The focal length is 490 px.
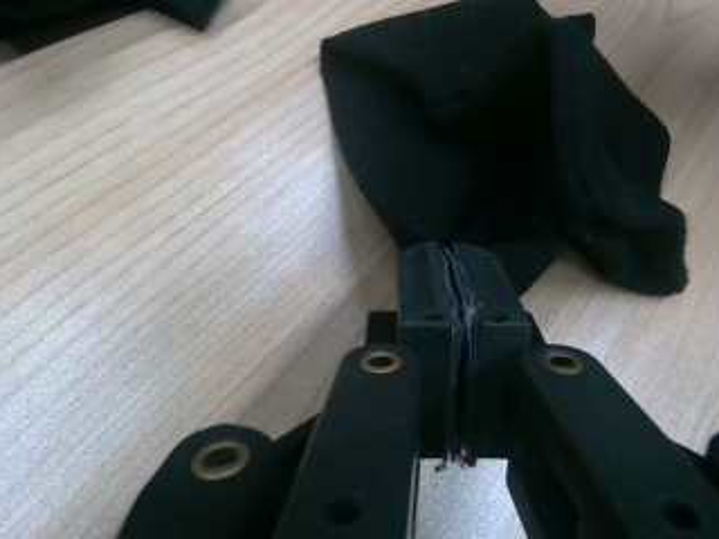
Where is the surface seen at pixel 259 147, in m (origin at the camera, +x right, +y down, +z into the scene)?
(-0.028, -0.035, 0.143)

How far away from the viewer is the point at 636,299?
0.444 ft

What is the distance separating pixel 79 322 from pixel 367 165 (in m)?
0.080

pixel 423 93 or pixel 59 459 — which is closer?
pixel 59 459

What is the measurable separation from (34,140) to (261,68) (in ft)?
0.218

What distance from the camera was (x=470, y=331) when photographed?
0.250 ft

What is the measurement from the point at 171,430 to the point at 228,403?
0.48 inches

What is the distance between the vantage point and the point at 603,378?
6.5 cm

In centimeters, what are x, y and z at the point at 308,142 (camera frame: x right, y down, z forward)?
(-1.5, -3.8, 14.6)

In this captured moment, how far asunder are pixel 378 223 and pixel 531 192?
0.044 metres

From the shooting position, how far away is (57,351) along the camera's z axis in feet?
0.359

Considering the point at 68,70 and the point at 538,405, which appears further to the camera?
the point at 68,70

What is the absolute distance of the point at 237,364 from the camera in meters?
0.113

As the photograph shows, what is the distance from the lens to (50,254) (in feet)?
0.392

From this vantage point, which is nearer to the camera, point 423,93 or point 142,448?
point 142,448

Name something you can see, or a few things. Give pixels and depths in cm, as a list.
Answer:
- cloth (506,144): 13.8 cm

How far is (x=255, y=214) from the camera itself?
0.434 ft

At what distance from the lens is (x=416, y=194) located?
130mm
